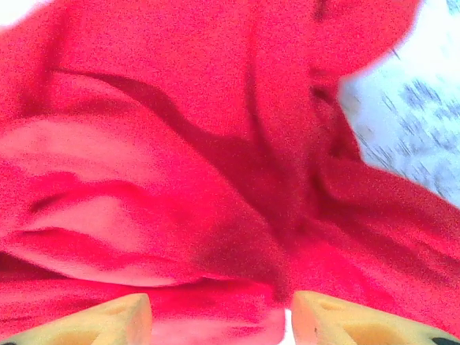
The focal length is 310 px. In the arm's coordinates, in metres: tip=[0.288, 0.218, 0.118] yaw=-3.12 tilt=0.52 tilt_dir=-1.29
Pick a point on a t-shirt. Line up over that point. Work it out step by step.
T-shirt: at (223, 316)
Spot straight below the gripper: (236, 272)
Gap right in the image ≈ -0.006 m
Gap up in the image ≈ -0.021 m
Image right, in the arm's axes = (cos(yaw), sin(yaw)) = (cos(-3.12), sin(-3.12)) = (-1.000, -0.022)
Image up, in the arm's axes = (-sin(yaw), cos(yaw)) = (0.022, -1.000)
Move = gap right × image right + gap up × image up = -0.006 × (-1.000, -0.022) + (-0.021) × (0.022, -1.000) = (0.006, 0.021) m
Target = tip + move = (0.288, 0.218) + (0.006, 0.021) = (0.294, 0.239) m
Distance to move = √(0.006² + 0.021²) = 0.022 m
Lined up before the move (within 0.02 m)? 0.022 ≥ 0.02, so no
